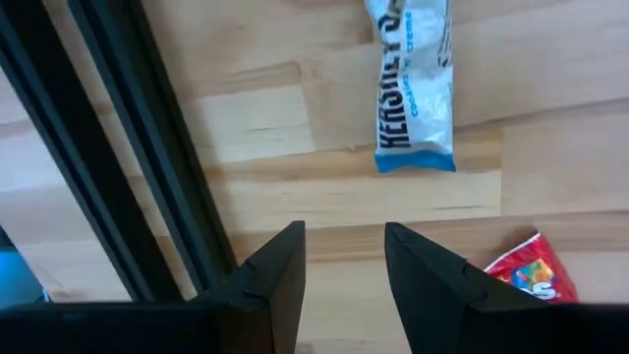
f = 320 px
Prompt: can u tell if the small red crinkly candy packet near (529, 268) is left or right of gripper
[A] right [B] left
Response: [A]

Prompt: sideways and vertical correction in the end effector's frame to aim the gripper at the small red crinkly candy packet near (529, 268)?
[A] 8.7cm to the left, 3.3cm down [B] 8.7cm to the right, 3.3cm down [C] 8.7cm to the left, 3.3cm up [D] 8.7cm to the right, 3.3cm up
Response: [B]

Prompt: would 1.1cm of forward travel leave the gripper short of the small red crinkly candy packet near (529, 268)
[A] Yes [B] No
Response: [A]

